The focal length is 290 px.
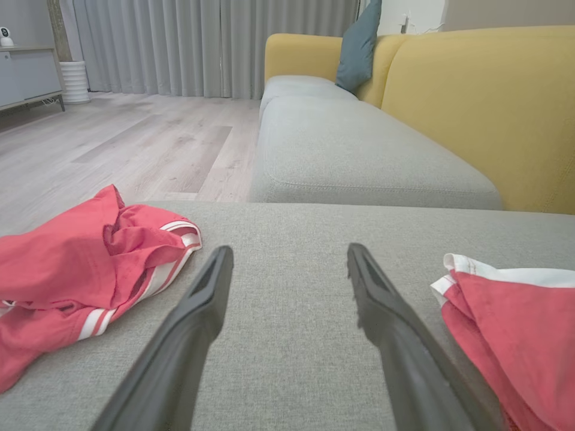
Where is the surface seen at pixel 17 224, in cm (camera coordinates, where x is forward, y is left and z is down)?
(99.7, 95.3, 3.0)

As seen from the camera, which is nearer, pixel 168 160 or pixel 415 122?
pixel 415 122

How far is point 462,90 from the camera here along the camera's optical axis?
88.3cm

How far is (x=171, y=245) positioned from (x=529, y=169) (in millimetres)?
752

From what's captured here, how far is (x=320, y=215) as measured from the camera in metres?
0.412

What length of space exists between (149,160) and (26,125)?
1.299 meters

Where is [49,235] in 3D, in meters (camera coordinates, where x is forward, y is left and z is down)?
(0.233, 0.194, 0.016)

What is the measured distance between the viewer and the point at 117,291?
9.39 inches

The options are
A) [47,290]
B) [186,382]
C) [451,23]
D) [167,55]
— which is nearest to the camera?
[186,382]

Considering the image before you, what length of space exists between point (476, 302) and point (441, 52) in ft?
3.701

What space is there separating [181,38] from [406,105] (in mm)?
3022

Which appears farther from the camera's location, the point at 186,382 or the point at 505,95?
the point at 505,95

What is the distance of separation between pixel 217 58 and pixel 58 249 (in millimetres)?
3732

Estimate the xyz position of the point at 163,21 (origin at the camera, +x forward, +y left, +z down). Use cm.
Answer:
(321.0, 134.9, -211.8)

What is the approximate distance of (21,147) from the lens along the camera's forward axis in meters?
1.675

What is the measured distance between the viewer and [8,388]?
18.2 cm

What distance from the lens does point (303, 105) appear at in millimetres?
1224

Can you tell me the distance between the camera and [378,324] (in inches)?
3.04

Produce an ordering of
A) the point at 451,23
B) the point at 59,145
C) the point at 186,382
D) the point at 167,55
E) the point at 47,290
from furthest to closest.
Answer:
the point at 167,55, the point at 59,145, the point at 451,23, the point at 47,290, the point at 186,382

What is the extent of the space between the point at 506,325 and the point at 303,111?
1.035 metres

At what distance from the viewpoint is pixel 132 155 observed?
65.53 inches

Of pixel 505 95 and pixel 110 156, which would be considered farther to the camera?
pixel 110 156

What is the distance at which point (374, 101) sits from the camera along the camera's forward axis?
1.661 m
